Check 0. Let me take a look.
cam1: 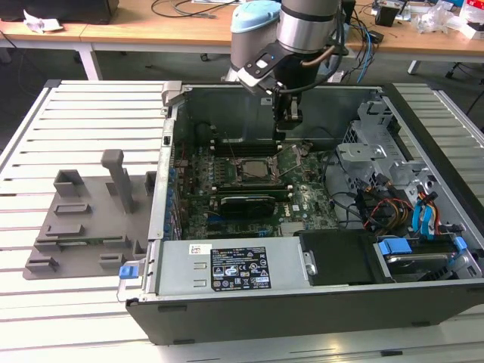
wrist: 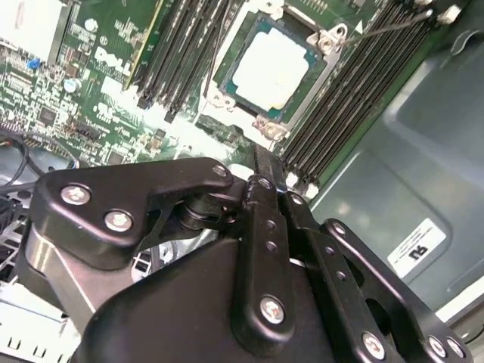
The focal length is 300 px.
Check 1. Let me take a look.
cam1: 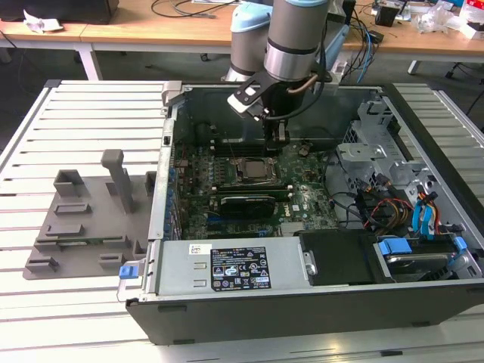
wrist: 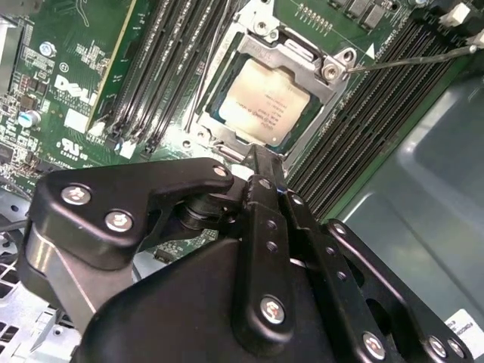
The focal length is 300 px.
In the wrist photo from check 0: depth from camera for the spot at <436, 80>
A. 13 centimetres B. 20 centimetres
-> B.
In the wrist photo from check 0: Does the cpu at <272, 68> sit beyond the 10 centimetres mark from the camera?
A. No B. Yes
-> B.
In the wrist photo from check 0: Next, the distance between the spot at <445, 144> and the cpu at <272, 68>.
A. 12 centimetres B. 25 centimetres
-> A.
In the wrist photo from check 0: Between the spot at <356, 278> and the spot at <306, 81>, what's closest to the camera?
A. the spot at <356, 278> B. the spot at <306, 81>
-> A.
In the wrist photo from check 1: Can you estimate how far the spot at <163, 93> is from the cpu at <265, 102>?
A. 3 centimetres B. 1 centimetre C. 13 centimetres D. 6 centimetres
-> D.
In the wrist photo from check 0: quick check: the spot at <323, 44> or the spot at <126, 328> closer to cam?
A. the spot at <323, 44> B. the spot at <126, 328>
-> B.
